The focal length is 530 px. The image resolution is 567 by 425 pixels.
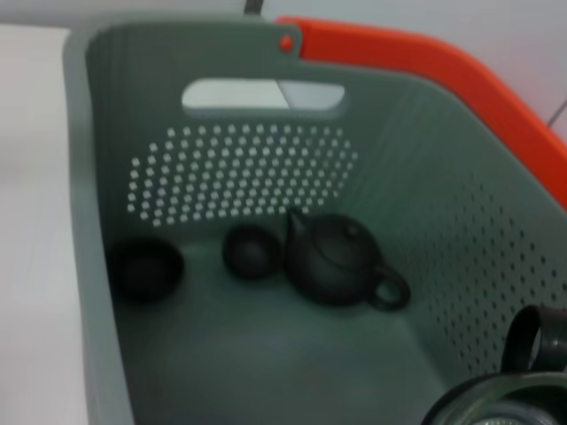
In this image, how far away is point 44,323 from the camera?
352mm

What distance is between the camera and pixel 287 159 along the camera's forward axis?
1.290ft

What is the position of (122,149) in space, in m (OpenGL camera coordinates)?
(-0.101, 0.040, -0.327)

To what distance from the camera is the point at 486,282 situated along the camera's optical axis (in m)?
0.359

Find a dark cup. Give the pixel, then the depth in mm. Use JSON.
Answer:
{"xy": [146, 270], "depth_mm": 382}

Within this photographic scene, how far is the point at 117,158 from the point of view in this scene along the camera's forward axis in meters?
0.330

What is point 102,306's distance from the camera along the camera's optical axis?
19.8cm

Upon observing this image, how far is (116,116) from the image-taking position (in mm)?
303

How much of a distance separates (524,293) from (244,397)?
7.52 inches

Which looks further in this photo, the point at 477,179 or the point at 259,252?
the point at 259,252

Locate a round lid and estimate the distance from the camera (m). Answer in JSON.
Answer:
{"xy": [250, 250], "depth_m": 0.418}

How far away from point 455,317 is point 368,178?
12.3 centimetres

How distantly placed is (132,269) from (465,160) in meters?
0.240

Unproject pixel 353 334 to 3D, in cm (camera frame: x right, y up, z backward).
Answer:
(5.0, -9.2, -41.5)

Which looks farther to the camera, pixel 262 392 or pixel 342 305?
pixel 342 305

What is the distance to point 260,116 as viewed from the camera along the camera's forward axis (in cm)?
35.6

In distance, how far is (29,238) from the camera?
0.391 meters

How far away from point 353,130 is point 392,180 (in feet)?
0.177
